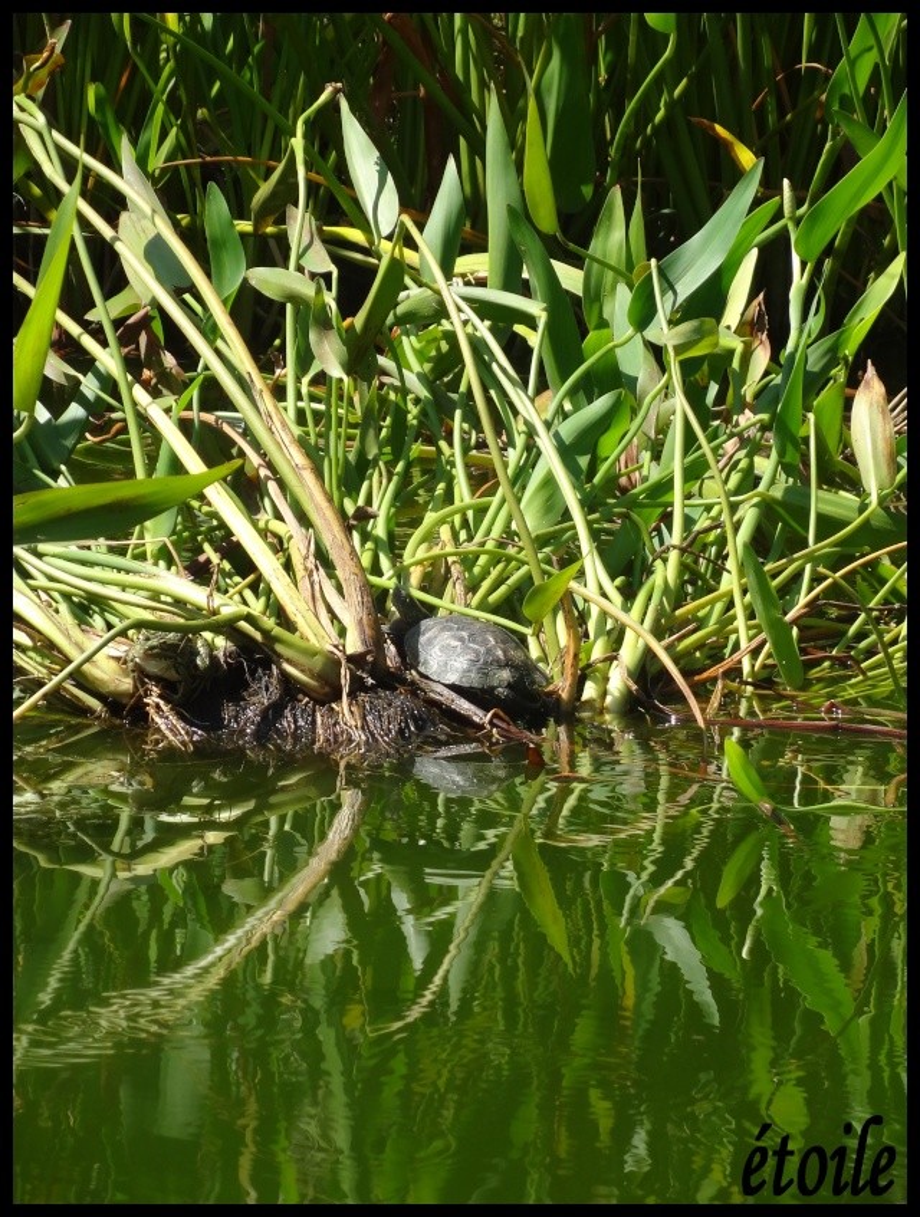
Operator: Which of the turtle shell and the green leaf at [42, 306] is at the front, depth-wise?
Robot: the green leaf
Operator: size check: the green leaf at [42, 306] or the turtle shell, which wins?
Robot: the green leaf
